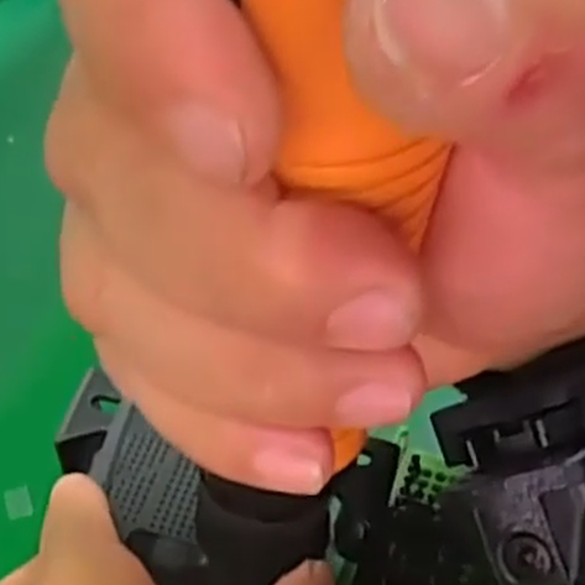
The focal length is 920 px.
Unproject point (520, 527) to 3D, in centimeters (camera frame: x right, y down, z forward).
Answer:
(4.8, 5.1, 20.0)

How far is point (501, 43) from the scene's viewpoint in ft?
0.32

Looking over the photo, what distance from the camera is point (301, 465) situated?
0.14 m

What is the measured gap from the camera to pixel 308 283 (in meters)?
0.12

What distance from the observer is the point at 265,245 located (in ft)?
0.39

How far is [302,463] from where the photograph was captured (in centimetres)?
14.3

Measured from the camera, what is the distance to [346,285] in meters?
0.12

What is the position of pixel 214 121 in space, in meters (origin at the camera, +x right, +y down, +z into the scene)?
(-0.009, -0.019, 0.108)

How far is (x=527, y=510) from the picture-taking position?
19.9 centimetres

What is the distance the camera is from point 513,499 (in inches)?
7.87

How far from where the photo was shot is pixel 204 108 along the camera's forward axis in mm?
108
